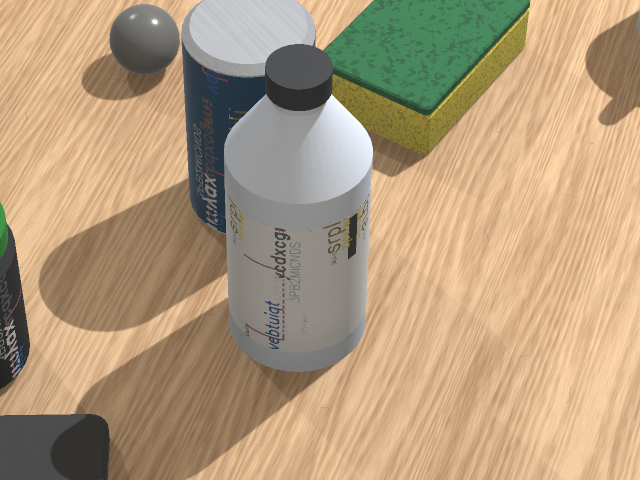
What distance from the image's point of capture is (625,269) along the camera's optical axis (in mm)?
1009

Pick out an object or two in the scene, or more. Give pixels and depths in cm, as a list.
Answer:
- bottle (297, 218): 88.0 cm
- sponge (423, 63): 106.2 cm

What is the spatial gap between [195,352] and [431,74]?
210mm

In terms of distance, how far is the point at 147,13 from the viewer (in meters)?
1.08

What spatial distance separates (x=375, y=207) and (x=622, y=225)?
13.1 centimetres

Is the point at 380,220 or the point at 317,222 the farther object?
the point at 380,220

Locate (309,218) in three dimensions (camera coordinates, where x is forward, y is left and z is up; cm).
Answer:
(88.0, 0.5, 1.0)

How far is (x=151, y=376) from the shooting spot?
957mm

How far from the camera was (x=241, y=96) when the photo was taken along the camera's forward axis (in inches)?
37.09

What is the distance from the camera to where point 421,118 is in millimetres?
1044

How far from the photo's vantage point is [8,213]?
1031 mm

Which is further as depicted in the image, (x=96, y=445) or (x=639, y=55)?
(x=639, y=55)

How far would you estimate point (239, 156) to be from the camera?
2.894ft

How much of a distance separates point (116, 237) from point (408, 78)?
0.591 feet

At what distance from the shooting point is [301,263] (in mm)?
902

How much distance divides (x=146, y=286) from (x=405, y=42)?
205 millimetres

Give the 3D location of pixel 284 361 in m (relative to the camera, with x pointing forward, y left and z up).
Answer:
(0.955, 0.017, -0.060)

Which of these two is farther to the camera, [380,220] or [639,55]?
[639,55]
